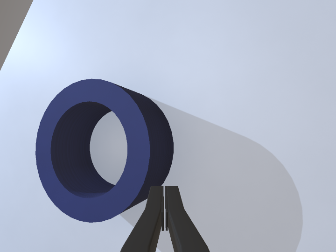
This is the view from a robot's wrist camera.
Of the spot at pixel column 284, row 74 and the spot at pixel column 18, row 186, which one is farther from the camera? Farther: the spot at pixel column 18, row 186
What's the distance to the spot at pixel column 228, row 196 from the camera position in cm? Its depth is about 17.9 cm.
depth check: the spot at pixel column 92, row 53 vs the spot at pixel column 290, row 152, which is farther Looks like the spot at pixel column 92, row 53.
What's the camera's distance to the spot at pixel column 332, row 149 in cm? Maybe 15.5 cm.
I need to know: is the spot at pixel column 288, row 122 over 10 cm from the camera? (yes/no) yes
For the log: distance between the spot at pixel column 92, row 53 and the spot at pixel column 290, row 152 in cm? Roughly 21.2 cm.
